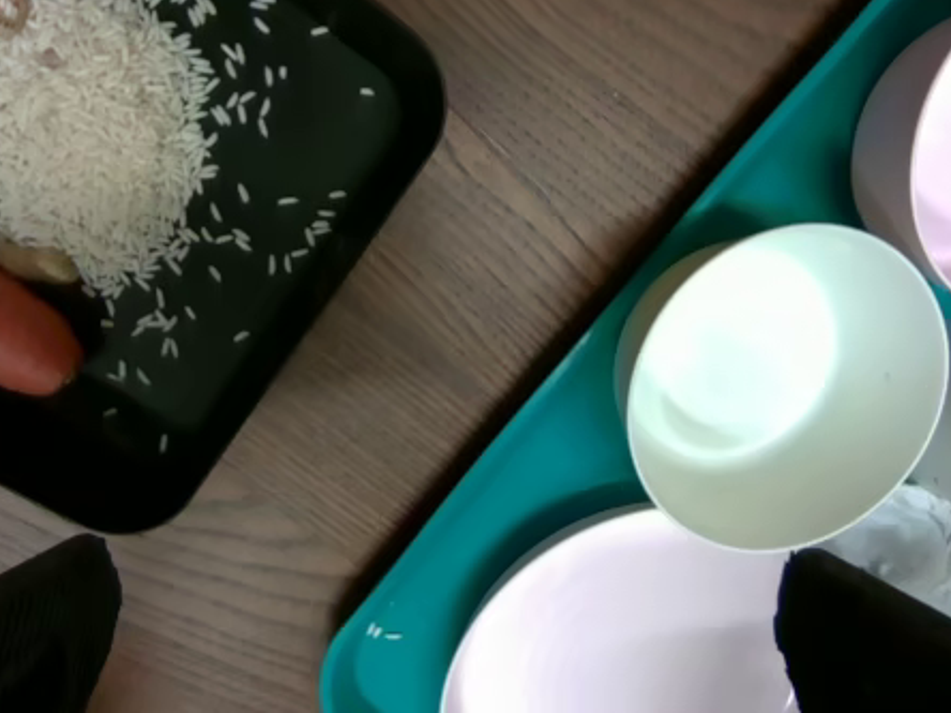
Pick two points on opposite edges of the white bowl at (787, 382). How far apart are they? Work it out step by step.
Real size ≈ 11.5 cm
Edges: (745, 240), (830, 536)
Size in the image = sqrt((830 - 745)^2 + (536 - 240)^2) = 308 px
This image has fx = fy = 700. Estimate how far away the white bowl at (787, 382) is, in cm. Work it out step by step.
Distance = focal length * real size / size in the image = 700 * 11.5 / 308 = 26.1 cm
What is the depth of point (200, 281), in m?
0.248
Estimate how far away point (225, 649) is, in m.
0.290
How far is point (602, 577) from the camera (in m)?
0.300
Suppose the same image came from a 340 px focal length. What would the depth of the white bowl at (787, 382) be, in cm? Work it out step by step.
Distance = focal length * real size / size in the image = 340 * 11.5 / 308 = 12.7 cm
